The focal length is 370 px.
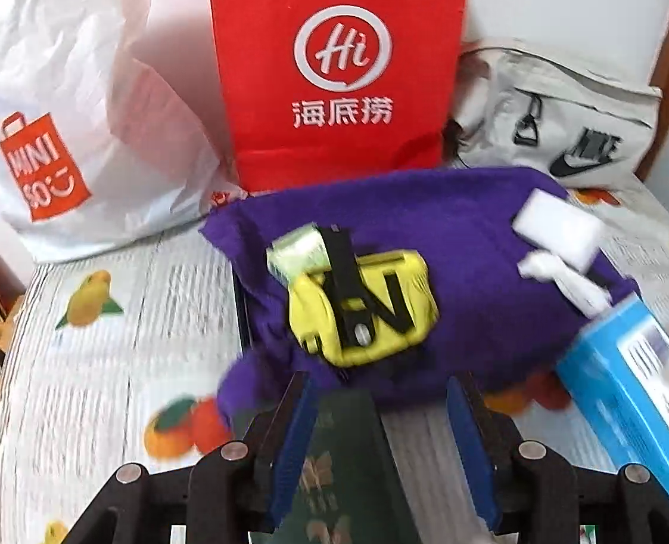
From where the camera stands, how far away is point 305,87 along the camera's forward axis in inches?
12.13

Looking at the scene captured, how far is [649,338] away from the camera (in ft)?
0.636

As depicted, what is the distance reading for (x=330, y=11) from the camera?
9.99 inches

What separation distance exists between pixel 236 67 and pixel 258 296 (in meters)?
0.205

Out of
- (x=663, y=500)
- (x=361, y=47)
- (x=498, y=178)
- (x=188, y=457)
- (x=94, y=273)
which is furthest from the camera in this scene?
(x=498, y=178)

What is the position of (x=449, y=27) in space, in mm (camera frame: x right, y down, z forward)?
(97, -228, 271)

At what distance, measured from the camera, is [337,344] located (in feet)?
0.743

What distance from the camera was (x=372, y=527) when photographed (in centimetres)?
13.7

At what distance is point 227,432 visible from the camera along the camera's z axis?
0.225 m

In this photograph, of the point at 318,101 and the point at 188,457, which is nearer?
the point at 188,457

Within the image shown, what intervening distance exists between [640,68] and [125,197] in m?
0.798

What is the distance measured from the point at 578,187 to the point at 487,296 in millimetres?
262

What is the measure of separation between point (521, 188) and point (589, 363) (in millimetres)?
232

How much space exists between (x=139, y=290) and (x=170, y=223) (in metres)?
0.071

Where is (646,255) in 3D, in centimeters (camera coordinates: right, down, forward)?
(38.7, -2.6, 33.5)

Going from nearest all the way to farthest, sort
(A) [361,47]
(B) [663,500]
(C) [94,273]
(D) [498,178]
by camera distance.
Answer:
(B) [663,500], (A) [361,47], (C) [94,273], (D) [498,178]

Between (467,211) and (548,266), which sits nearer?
(548,266)

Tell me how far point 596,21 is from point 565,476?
2.068ft

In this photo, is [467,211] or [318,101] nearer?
[318,101]

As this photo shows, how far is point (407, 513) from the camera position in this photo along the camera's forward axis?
0.468 ft

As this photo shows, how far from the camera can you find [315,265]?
0.922ft

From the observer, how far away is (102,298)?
0.300m

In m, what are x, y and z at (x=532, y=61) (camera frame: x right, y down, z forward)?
(0.207, -0.236, 0.308)
